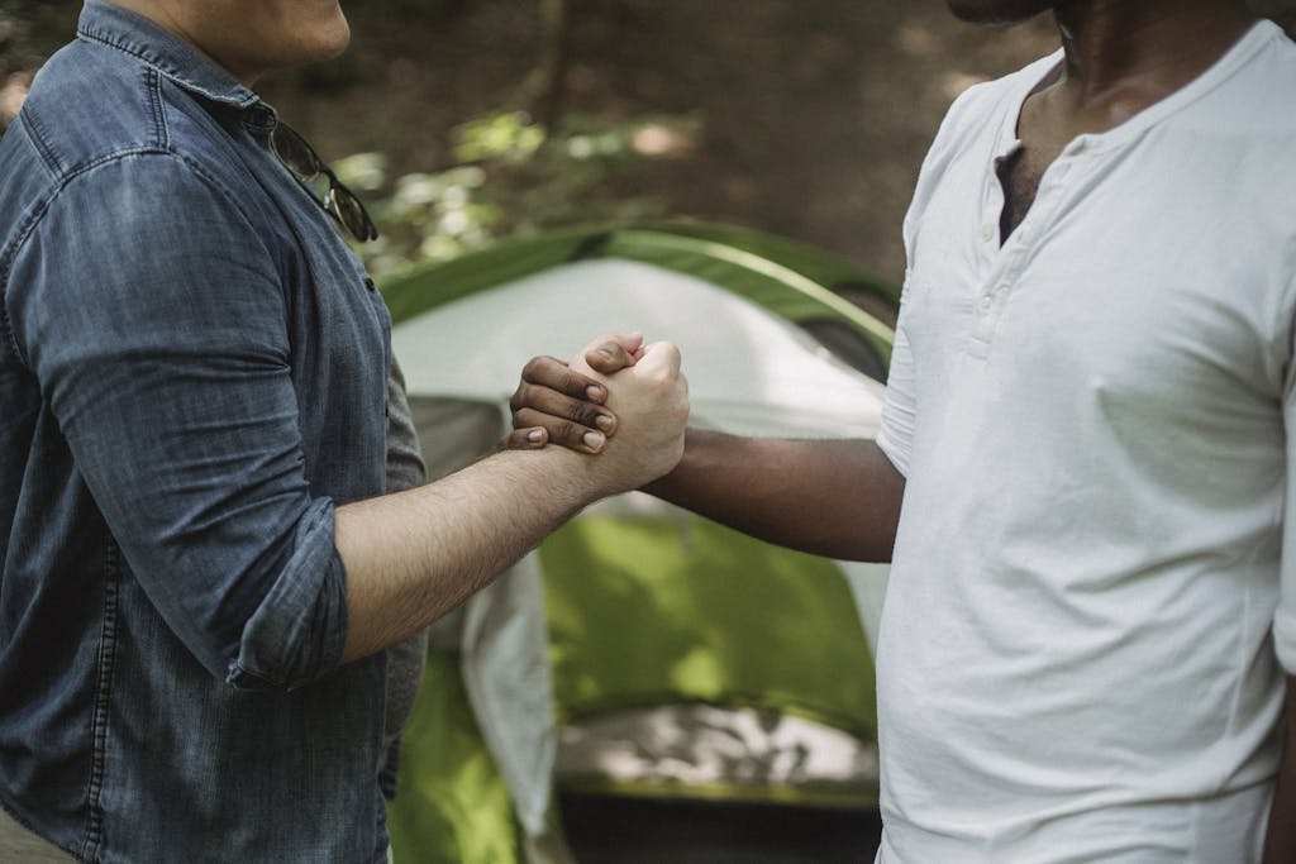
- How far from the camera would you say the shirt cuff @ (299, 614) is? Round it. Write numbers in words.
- four feet
